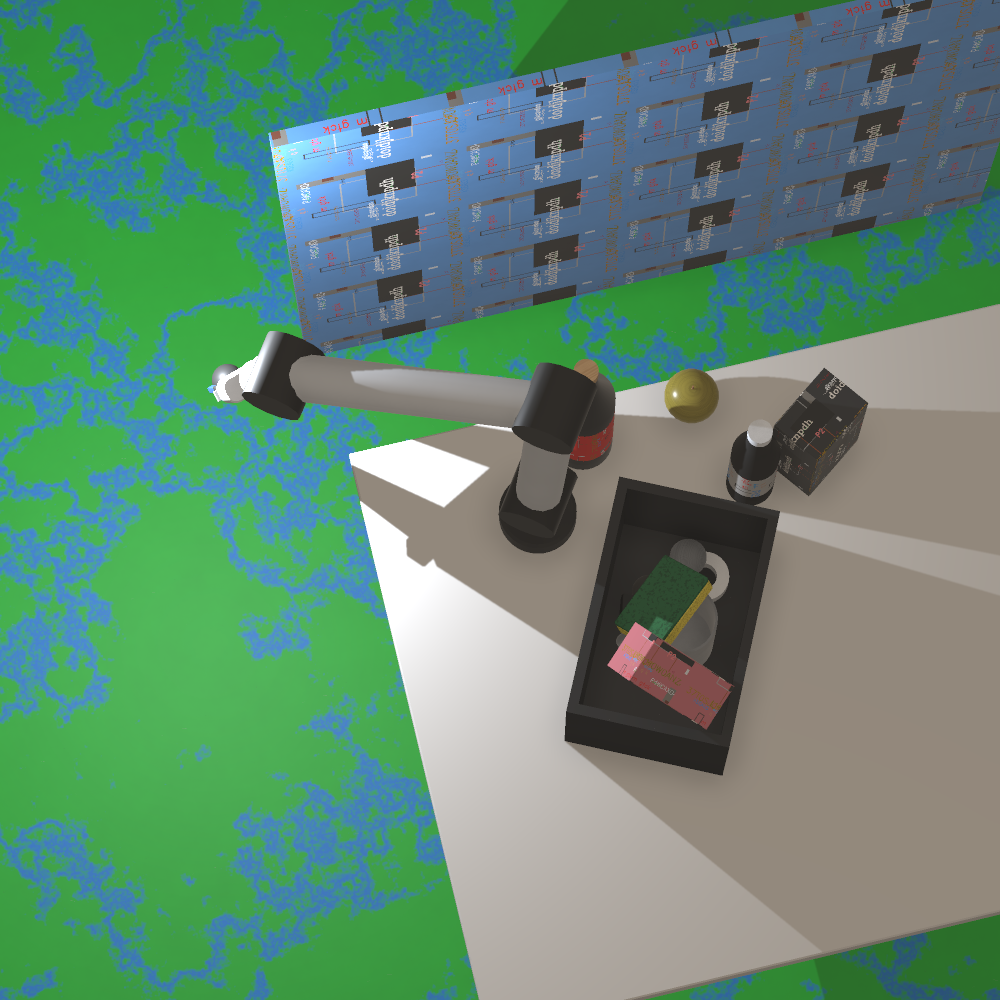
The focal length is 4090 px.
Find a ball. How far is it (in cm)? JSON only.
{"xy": [689, 554], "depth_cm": 506.1}
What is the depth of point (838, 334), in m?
5.909
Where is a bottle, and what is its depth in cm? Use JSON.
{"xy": [753, 464], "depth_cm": 499.7}
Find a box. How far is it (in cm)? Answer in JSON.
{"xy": [670, 676], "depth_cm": 486.2}
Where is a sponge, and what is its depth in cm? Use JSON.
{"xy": [665, 600], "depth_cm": 495.9}
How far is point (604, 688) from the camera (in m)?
5.085
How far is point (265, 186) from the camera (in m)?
5.972
